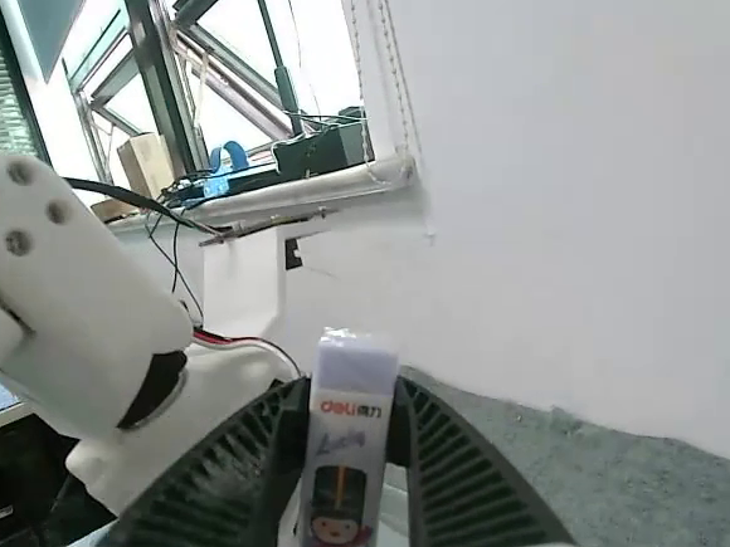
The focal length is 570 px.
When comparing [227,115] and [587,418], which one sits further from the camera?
[227,115]

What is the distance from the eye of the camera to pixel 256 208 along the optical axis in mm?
842

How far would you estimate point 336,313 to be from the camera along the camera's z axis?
2.671 ft

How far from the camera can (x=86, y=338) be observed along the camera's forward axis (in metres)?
0.149

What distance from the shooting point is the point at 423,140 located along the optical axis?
57.5 cm

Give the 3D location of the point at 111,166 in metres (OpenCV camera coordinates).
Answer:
(-0.950, -0.401, 2.172)

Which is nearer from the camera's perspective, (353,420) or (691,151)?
(353,420)

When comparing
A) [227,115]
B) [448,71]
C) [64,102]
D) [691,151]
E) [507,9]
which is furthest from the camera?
[64,102]

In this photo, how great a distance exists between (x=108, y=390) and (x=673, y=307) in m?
0.400

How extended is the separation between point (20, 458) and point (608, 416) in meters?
1.467

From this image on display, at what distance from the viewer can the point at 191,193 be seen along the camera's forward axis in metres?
1.031

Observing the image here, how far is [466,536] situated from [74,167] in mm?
2423

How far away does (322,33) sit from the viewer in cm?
92.9

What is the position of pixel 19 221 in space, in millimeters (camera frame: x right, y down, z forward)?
(-83, -12, 140)

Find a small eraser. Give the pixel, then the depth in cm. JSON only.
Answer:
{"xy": [342, 459], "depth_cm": 11.9}

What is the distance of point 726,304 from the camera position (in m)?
0.389

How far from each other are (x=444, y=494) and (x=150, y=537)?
0.142ft

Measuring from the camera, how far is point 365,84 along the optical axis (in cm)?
61.2
